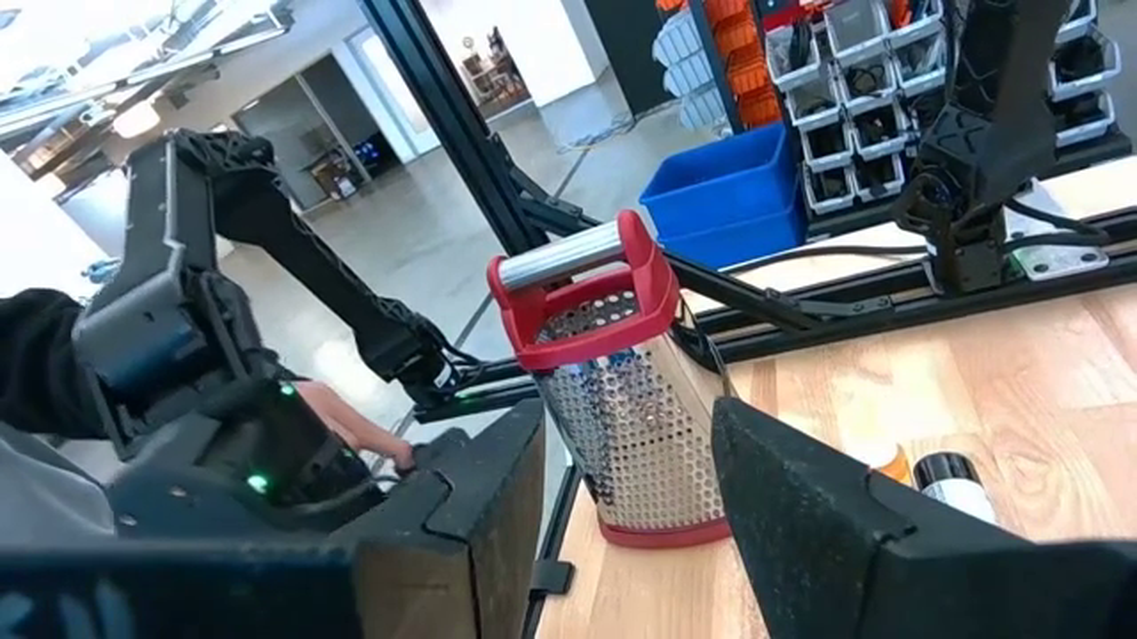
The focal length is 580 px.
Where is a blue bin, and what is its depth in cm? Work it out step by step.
Location: (723, 185)
Opposite edges: (651, 214), (795, 173)
Size in pixels = sqrt((795 - 651)^2 + (214 - 173)^2) = 150 px
Actual size: about 53.5 cm
Distance = focal length * actual size / size in pixels = 580 * 53.5 / 150 = 206.9 cm
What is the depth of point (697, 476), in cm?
41.7
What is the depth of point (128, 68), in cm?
448.6
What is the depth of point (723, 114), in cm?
243.7
